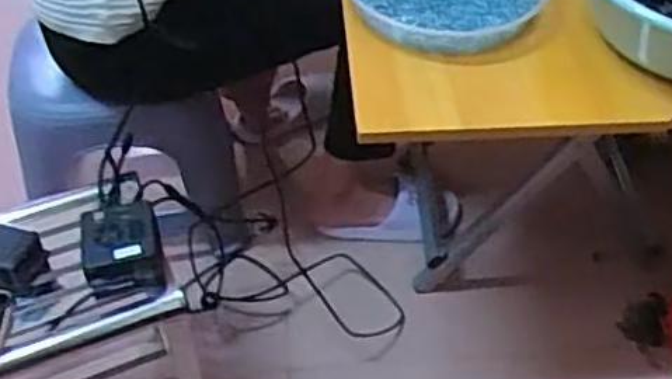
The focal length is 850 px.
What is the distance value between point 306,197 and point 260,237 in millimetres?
90

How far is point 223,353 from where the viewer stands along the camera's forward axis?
1.181 meters

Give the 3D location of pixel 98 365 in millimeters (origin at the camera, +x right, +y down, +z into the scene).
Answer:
(-286, 213, 1056)

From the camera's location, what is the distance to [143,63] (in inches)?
40.91

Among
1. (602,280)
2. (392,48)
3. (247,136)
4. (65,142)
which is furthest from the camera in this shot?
(247,136)

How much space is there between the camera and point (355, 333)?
1.158m

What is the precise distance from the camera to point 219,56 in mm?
1016

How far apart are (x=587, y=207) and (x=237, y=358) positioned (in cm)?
57.8

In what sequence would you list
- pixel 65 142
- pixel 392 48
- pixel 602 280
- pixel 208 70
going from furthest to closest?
pixel 602 280 > pixel 65 142 > pixel 208 70 > pixel 392 48

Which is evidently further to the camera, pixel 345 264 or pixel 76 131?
pixel 345 264

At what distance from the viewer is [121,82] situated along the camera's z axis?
106.8 cm

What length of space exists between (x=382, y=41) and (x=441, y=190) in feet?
1.762

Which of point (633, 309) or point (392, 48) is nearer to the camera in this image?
point (392, 48)

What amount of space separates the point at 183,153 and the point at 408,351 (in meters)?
0.409

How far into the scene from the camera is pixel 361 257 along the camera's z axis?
1.276m

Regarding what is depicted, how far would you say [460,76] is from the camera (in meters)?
0.857

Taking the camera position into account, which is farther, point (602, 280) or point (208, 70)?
point (602, 280)

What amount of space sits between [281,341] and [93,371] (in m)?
0.250

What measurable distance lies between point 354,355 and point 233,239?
0.828 ft

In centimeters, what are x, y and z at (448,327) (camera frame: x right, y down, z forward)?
(15.8, 19.4, 119.8)

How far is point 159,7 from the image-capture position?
0.971 meters

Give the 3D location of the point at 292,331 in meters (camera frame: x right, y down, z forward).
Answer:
(-0.059, 0.196, 1.184)

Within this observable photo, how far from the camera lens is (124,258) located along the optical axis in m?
0.854
